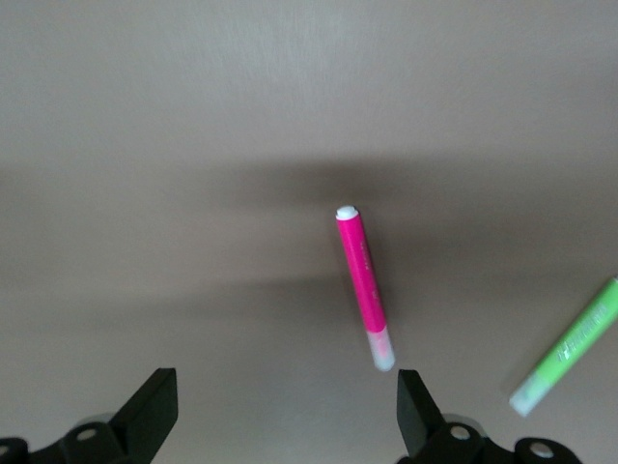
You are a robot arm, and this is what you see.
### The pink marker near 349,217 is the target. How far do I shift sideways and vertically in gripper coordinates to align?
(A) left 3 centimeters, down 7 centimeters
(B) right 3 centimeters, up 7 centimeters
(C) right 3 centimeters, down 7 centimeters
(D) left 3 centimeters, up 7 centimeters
B

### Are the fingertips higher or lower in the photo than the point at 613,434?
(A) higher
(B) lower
A

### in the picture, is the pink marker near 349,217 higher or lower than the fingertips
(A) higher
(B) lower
A

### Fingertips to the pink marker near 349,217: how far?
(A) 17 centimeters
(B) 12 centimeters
B

